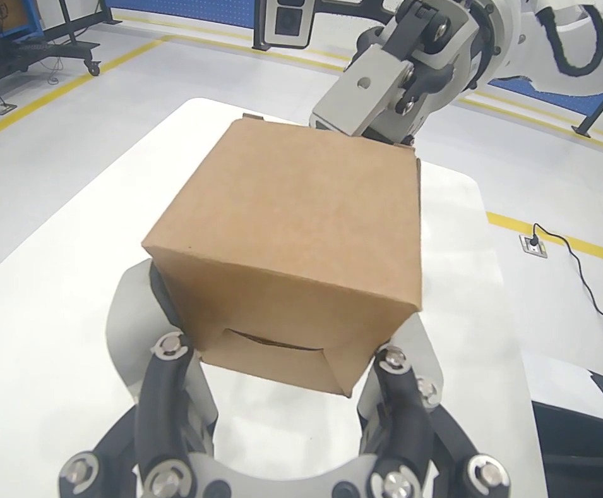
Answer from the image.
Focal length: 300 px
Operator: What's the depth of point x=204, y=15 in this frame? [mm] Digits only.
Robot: 2752
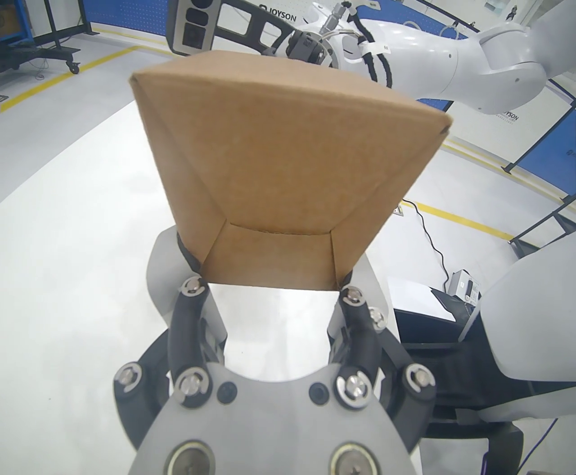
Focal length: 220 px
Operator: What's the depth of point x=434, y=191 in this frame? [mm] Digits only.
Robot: 1900
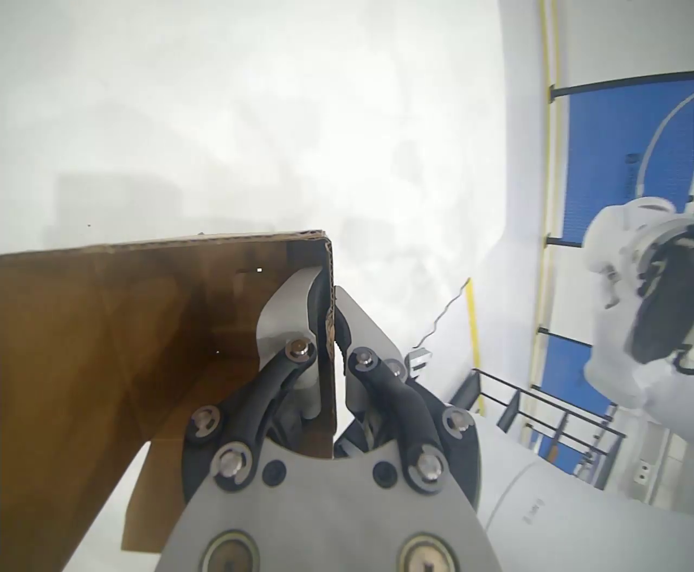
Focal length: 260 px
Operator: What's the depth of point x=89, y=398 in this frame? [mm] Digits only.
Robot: 121
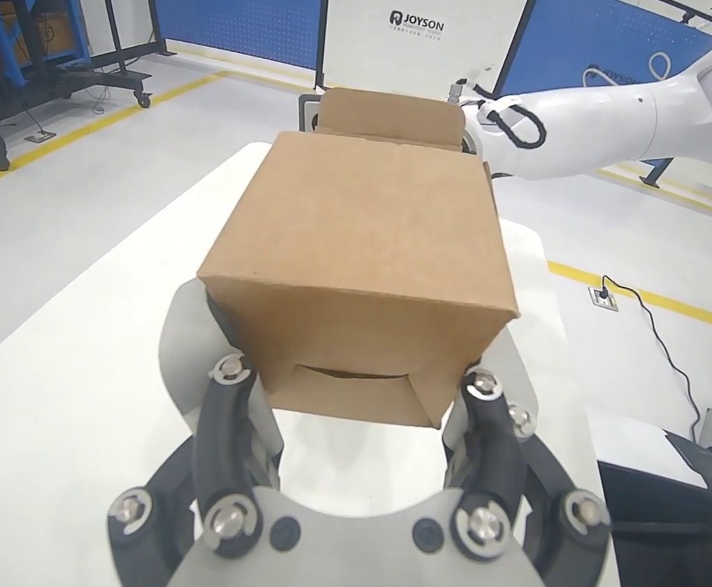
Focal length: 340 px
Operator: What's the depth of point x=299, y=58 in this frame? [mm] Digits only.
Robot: 2765
